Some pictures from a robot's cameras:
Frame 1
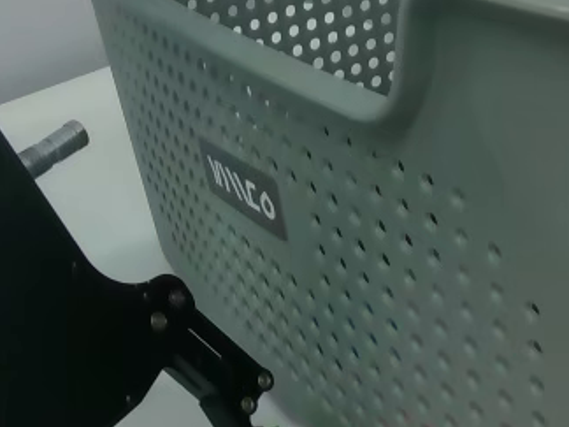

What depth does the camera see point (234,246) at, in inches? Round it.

Roughly 14 inches from the viewpoint.

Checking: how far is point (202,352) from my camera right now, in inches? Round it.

13 inches from the camera.

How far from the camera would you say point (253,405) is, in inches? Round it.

Looks like 13 inches.

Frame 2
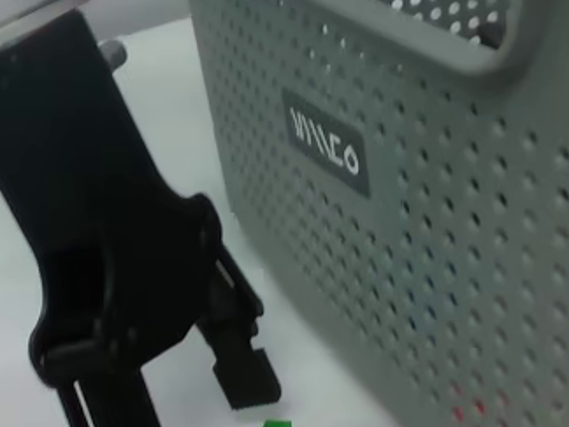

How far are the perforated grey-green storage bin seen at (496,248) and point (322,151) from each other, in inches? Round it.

3 inches

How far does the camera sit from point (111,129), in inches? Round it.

Estimated at 11 inches.

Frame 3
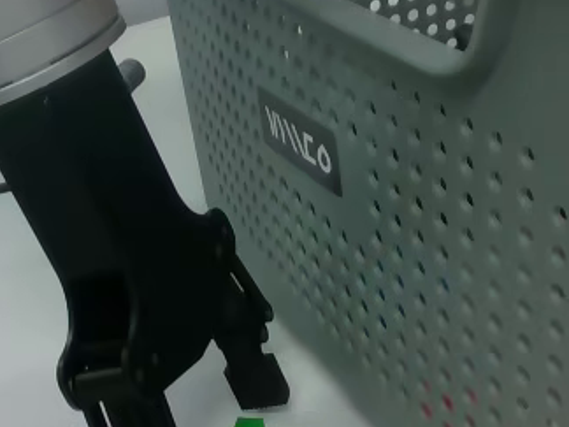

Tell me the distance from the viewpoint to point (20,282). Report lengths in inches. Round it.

It's about 19 inches away.

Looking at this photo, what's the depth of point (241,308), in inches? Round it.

Looks like 14 inches.

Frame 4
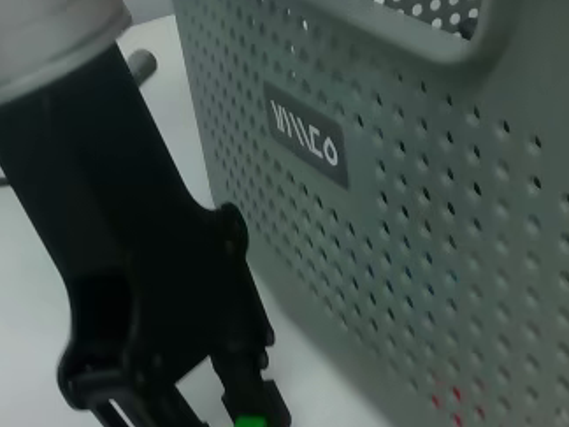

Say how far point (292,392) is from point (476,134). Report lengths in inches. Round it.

I'd say 7 inches.

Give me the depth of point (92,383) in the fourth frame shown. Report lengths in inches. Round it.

Its depth is about 11 inches.

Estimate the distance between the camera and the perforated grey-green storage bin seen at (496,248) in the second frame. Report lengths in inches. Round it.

Roughly 10 inches from the viewpoint.

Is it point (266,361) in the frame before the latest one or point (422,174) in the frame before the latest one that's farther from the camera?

The farther one is point (266,361) in the frame before the latest one.

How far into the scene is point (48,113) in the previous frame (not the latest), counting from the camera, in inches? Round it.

Maybe 10 inches.

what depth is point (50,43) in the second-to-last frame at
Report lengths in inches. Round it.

Roughly 10 inches.

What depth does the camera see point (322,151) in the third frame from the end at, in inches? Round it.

I'd say 13 inches.

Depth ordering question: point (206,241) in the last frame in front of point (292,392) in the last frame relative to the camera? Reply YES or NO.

YES.

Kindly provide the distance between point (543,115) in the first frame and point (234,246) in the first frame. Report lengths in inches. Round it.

Approximately 7 inches.

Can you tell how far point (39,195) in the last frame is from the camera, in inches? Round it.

Close to 11 inches.

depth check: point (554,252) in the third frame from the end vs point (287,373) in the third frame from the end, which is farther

It would be point (287,373) in the third frame from the end.

